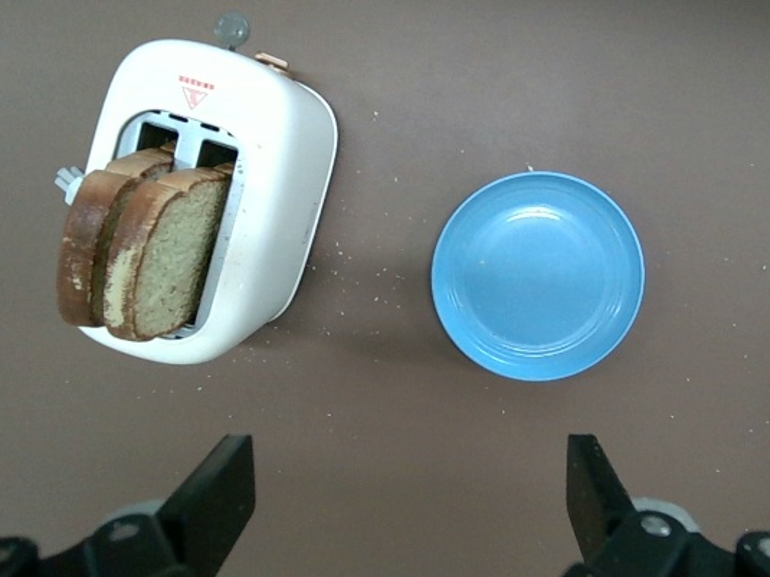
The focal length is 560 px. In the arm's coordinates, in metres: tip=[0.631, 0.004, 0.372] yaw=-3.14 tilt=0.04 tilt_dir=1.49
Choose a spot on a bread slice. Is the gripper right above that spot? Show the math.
Bread slice: at (161, 246)
Spot straight below the gripper: (437, 254)
Error right in the picture ≈ -0.155 m
Error up in the picture ≈ 0.038 m
Picture right, in the arm's axes = (cos(yaw), sin(yaw)) = (cos(-3.14), sin(-3.14)) = (-1.000, -0.002)
Picture up, in the arm's axes = (-sin(yaw), cos(yaw)) = (0.002, -1.000)
Move = error right * picture right + error up * picture up = -0.155 * (-1.000, -0.002) + 0.038 * (0.002, -1.000) = (0.155, -0.038) m
Target = tip + move = (0.631, 0.004) + (0.155, -0.038) = (0.786, -0.034) m
Distance to move = sqrt(0.155^2 + (-0.038)^2) = 0.160 m
Lined up (within 0.02 m)? 0.160 >= 0.02, so no
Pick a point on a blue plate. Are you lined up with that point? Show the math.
Blue plate: at (539, 274)
Spot straight below the gripper: (437, 254)
Error right in the picture ≈ 0.097 m
Error up in the picture ≈ -0.023 m
Picture right, in the arm's axes = (cos(yaw), sin(yaw)) = (cos(-3.14), sin(-3.14)) = (-1.000, -0.002)
Picture up, in the arm's axes = (-sin(yaw), cos(yaw)) = (0.002, -1.000)
Move = error right * picture right + error up * picture up = 0.097 * (-1.000, -0.002) + (-0.023) * (0.002, -1.000) = (-0.097, 0.023) m
Target = tip + move = (0.631, 0.004) + (-0.097, 0.023) = (0.534, 0.027) m
Distance to move = sqrt((-0.097)^2 + 0.023^2) = 0.100 m
Lined up (within 0.02 m)? 0.100 >= 0.02, so no
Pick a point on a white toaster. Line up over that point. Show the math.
White toaster: at (229, 105)
Spot straight below the gripper: (437, 254)
Error right in the picture ≈ -0.131 m
Error up in the picture ≈ 0.123 m
Picture right, in the arm's axes = (cos(yaw), sin(yaw)) = (cos(-3.14), sin(-3.14)) = (-1.000, -0.002)
Picture up, in the arm's axes = (-sin(yaw), cos(yaw)) = (0.002, -1.000)
Move = error right * picture right + error up * picture up = -0.131 * (-1.000, -0.002) + 0.123 * (0.002, -1.000) = (0.131, -0.123) m
Target = tip + move = (0.631, 0.004) + (0.131, -0.123) = (0.762, -0.119) m
Distance to move = sqrt(0.131^2 + (-0.123)^2) = 0.180 m
Lined up to begin with (within 0.02 m)? 0.180 >= 0.02, so no
